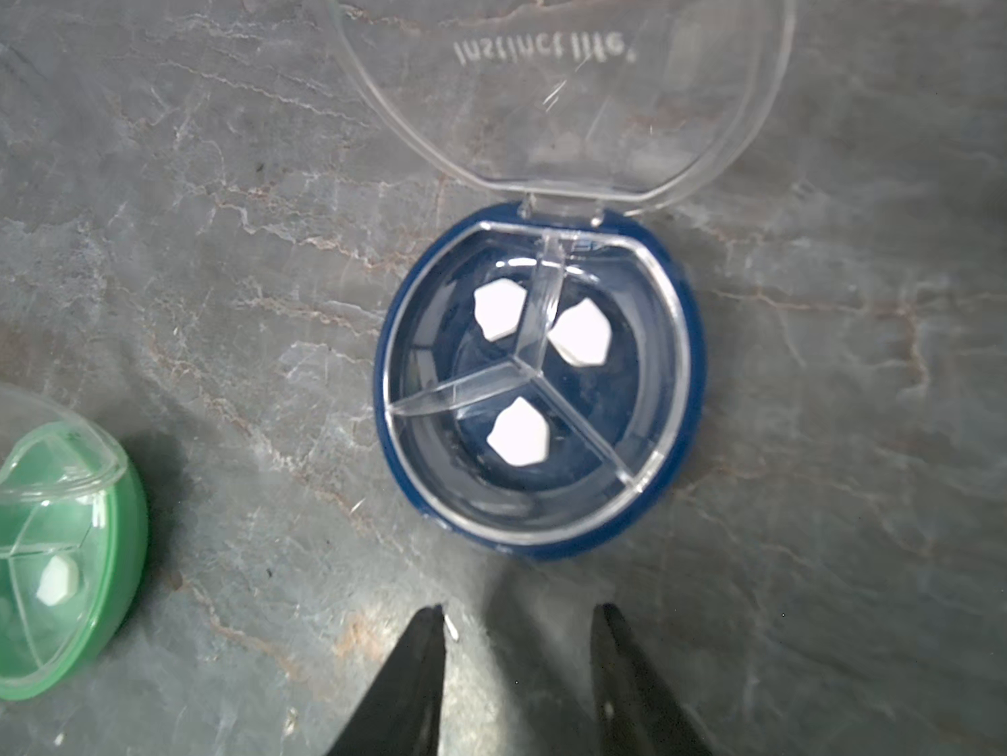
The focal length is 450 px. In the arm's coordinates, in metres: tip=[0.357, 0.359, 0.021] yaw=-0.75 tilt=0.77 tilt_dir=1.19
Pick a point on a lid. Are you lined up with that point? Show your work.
Lid: at (566, 82)
Spot straight below the gripper: (531, 617)
Offset right in the image ~ 0.012 m
Offset up in the image ~ 0.128 m
Image right, in the arm's axes = (cos(yaw), sin(yaw)) = (cos(-0.75), sin(-0.75)) = (0.732, -0.682)
Image up, in the arm's axes = (-sin(yaw), cos(yaw)) = (0.682, 0.732)
Move = offset right * image right + offset up * image up = 0.012 * (0.732, -0.682) + 0.128 * (0.682, 0.732) = (0.096, 0.086) m
New position = tip + move = (0.357, 0.359) + (0.096, 0.086) = (0.453, 0.445) m
Distance to move = sqrt(0.096**2 + 0.086**2) = 0.129 m
Lined up (within 0.02 m)? 0.129 >= 0.02, so no
